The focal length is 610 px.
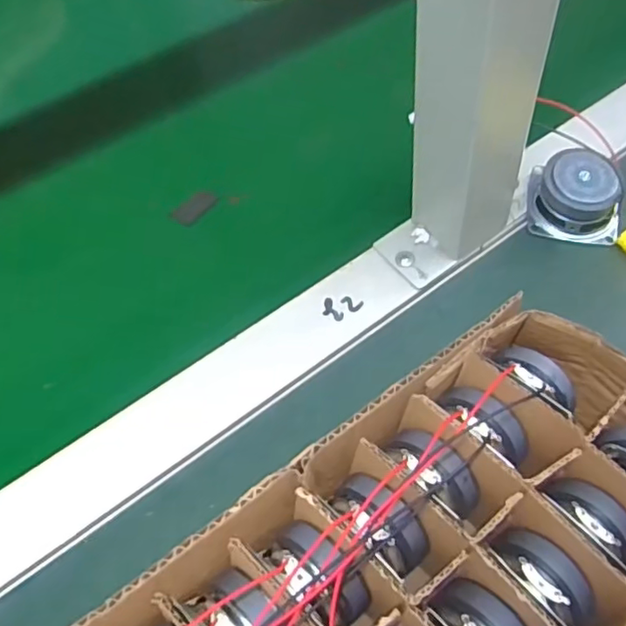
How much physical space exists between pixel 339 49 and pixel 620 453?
34.3 cm

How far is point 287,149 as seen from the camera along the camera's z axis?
0.395 m

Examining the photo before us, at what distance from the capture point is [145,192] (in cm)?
37.8

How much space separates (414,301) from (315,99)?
17.1 cm

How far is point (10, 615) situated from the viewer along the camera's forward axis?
27.2 cm

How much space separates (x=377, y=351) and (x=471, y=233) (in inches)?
3.23

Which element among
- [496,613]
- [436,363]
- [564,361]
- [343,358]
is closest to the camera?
[496,613]

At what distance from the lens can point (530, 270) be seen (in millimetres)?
331

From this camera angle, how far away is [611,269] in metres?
0.322

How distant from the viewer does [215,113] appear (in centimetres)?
41.0

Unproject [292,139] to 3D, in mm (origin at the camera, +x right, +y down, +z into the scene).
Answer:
(-12, -111, 399)

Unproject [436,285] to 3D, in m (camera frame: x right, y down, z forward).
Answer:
(0.068, -0.015, 0.325)

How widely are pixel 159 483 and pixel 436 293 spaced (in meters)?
0.164

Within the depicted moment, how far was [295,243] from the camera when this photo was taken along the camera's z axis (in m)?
0.364

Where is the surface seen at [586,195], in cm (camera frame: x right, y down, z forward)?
(14.8, -6.4, 31.3)

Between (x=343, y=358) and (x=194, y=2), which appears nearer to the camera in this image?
(x=343, y=358)

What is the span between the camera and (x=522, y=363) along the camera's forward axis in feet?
0.819

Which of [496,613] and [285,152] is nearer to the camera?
[496,613]

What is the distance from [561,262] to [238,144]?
21.1cm

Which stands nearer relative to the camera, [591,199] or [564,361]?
[564,361]

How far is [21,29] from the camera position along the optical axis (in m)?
0.566

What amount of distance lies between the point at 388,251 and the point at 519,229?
0.076 meters

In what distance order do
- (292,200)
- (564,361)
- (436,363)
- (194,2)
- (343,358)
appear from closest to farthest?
(436,363), (564,361), (343,358), (292,200), (194,2)
